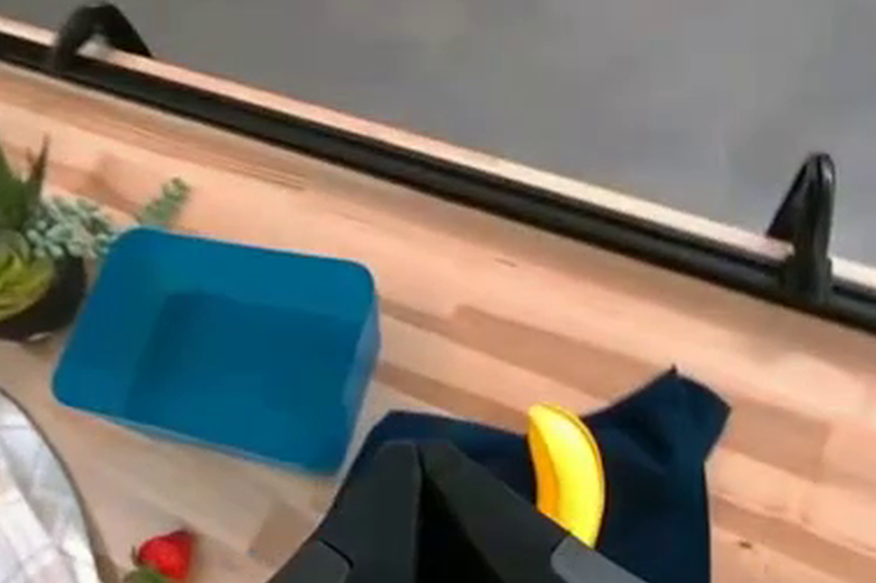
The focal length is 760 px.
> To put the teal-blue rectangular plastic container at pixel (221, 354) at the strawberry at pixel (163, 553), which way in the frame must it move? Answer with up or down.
down
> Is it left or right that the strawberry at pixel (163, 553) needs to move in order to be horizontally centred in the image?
right
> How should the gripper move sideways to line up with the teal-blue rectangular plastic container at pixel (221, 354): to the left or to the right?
left
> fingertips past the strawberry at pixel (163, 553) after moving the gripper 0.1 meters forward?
no
